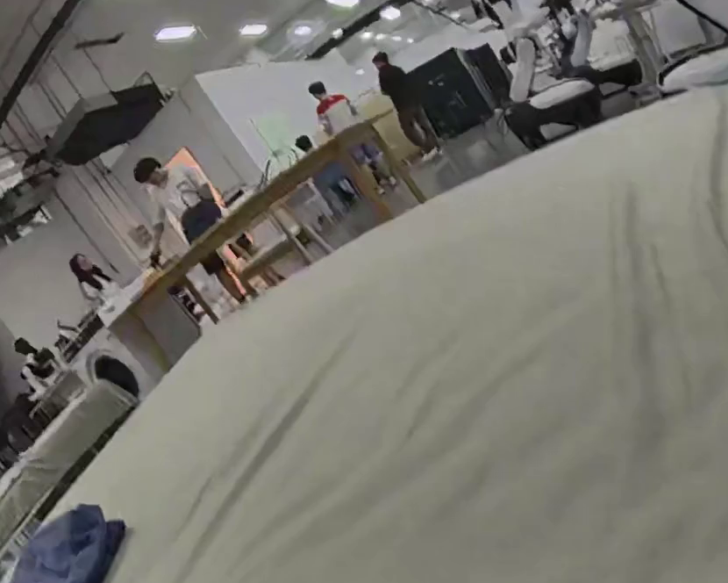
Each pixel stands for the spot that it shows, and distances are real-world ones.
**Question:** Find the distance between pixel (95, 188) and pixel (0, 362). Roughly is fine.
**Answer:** About 315 cm

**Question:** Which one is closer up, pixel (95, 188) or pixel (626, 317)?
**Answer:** Pixel (626, 317)

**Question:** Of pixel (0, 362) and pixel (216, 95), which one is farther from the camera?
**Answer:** Pixel (216, 95)

